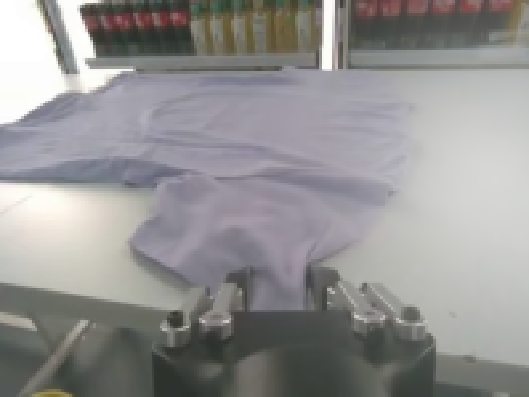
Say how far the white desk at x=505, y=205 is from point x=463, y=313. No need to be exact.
5in
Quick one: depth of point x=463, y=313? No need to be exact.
8in
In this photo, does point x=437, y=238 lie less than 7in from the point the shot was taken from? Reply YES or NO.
NO
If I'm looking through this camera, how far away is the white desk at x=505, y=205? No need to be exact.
11in
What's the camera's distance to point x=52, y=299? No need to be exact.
10in
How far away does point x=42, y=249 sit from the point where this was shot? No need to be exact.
11in
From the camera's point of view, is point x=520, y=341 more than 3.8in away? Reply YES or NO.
YES
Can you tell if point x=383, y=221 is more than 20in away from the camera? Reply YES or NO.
NO
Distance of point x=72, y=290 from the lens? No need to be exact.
10in
